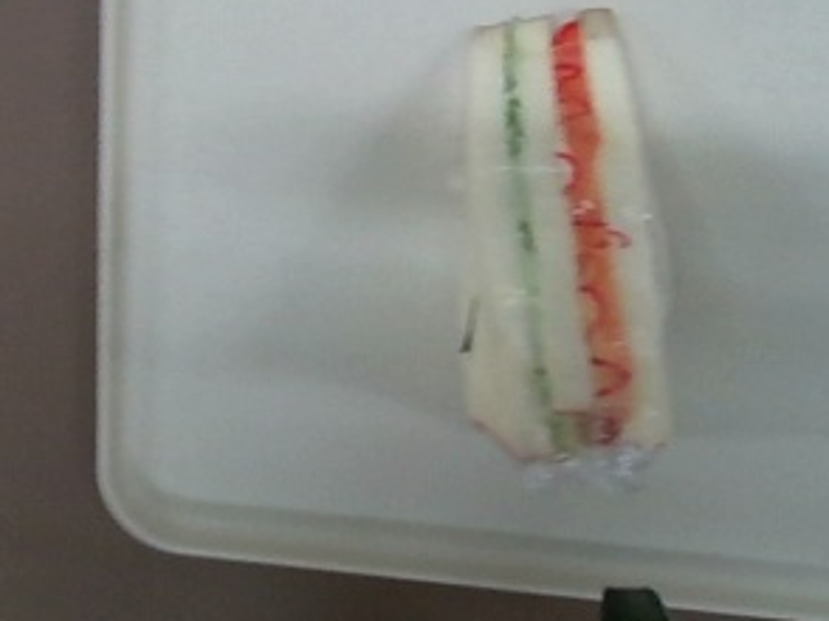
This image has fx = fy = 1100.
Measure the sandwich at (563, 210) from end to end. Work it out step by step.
True size: about 14.4 cm
Opposite edges: (563, 15), (563, 461)
Size in the image = 461 - 15 = 446 px
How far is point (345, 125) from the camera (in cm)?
37.8
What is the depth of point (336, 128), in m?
0.378
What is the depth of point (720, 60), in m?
0.362
